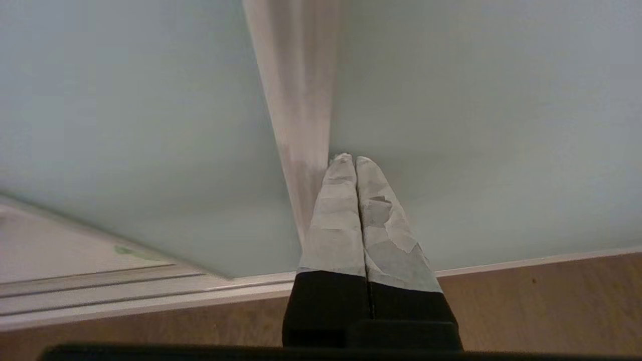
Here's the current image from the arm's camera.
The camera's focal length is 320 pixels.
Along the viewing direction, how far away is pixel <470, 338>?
839 millimeters.
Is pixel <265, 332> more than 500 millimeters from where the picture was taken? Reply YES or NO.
YES
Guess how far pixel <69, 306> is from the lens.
The camera is 742 millimeters from pixel <69, 306>.
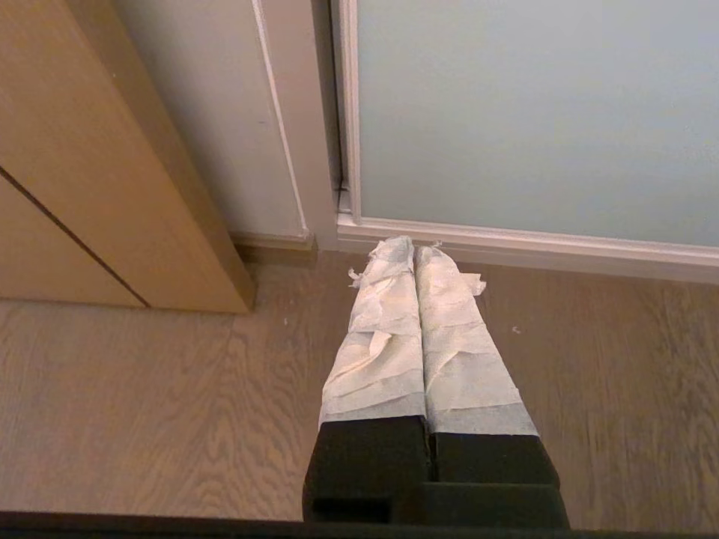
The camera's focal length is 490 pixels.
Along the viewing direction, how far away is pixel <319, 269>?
777 millimeters.
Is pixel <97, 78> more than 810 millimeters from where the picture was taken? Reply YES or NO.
NO
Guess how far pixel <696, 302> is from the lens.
The camera is 749 millimeters from pixel <696, 302>.
